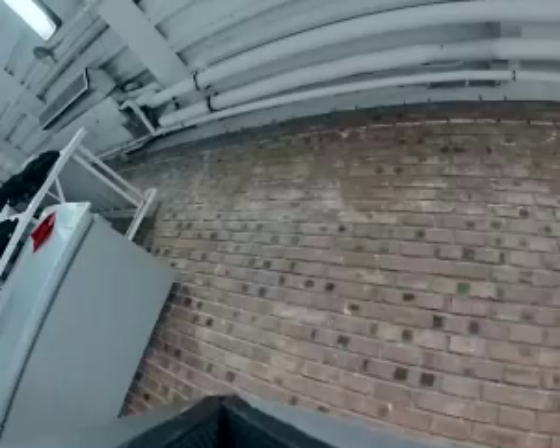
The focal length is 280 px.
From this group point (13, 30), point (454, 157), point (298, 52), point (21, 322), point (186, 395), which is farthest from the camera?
point (13, 30)

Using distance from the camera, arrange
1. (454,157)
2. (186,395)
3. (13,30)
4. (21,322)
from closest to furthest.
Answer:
(21,322) → (186,395) → (454,157) → (13,30)

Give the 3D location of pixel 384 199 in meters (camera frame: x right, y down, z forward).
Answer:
(0.410, -0.098, 1.120)

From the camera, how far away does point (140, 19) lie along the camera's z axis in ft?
5.11

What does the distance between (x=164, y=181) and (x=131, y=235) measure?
0.52 meters

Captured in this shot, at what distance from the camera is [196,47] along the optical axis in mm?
1753

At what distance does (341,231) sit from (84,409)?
49.05 inches

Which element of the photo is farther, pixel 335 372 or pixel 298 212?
pixel 298 212

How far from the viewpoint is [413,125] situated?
4.162 ft

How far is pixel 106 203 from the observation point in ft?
5.71

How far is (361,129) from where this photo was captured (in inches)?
54.49

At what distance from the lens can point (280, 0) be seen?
140.1 cm

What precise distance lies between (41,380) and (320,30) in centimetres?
182.1

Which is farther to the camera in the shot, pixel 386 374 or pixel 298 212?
pixel 298 212

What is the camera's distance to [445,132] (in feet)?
3.86

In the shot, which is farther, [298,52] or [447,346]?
[298,52]

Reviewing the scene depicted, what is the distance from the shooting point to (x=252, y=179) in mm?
1503

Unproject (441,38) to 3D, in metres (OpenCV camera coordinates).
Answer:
(0.752, -0.838, 1.133)

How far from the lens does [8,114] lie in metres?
2.71

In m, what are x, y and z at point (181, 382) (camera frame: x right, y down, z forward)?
(-0.389, 0.652, 0.995)

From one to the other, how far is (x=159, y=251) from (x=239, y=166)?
0.68 metres

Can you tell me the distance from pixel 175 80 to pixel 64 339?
182.5 centimetres

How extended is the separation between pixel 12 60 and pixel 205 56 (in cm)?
229.7
